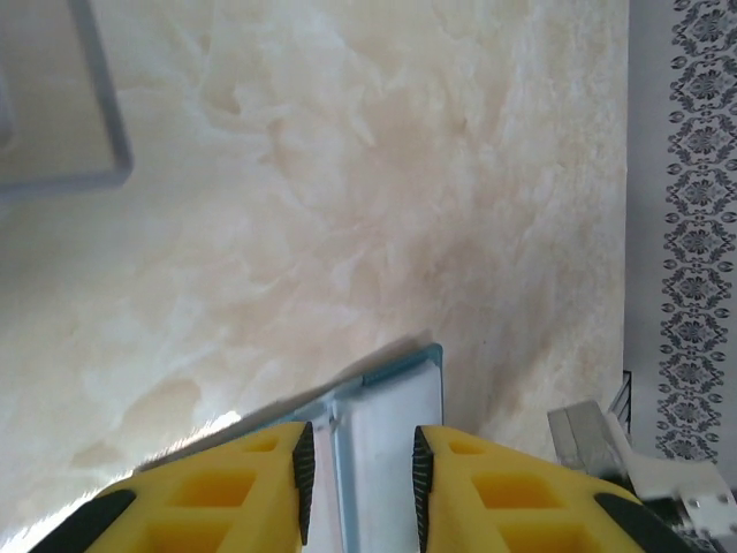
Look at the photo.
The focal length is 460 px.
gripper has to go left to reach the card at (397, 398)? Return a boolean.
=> False
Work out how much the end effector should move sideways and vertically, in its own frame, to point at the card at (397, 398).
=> Right: 0.6 in and down: 2.9 in
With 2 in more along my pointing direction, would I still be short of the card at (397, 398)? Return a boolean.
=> True
